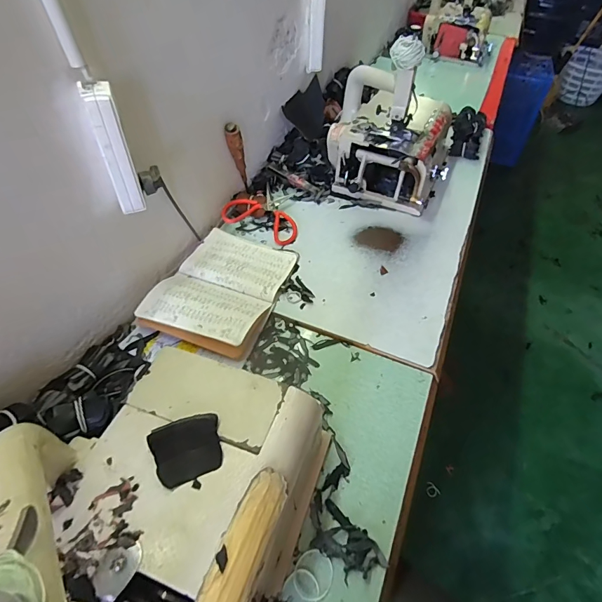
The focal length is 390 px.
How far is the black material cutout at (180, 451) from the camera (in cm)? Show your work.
Edges: (154, 461), (220, 439)
Physical size across the line of sight ≈ 7.7 cm
Size in pixels = √((220 - 154)² + (461 - 439)²) = 70 px
Distance from the camera = focal length × physical size / size in pixels = 390 × 7.7 / 70 = 42.9 cm
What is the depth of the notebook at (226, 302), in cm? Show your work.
Edges: (242, 238), (187, 342)
Physical size across the line of sight ≈ 22.7 cm
Size in pixels = √((242 - 187)² + (342 - 238)²) = 118 px
Distance from the camera = focal length × physical size / size in pixels = 390 × 22.7 / 118 = 75.0 cm
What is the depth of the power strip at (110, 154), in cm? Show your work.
Edges: (91, 81), (135, 213)
Physical size across the line of sight ≈ 18.8 cm
Size in pixels = √((135 - 91)² + (213 - 81)²) = 139 px
Distance from the camera = focal length × physical size / size in pixels = 390 × 18.8 / 139 = 52.7 cm
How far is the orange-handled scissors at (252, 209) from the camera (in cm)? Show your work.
Edges: (224, 204), (297, 236)
Physical size across the line of sight ≈ 18.6 cm
Size in pixels = √((297 - 224)² + (236 - 204)²) = 80 px
Distance from the camera = focal length × physical size / size in pixels = 390 × 18.6 / 80 = 90.7 cm
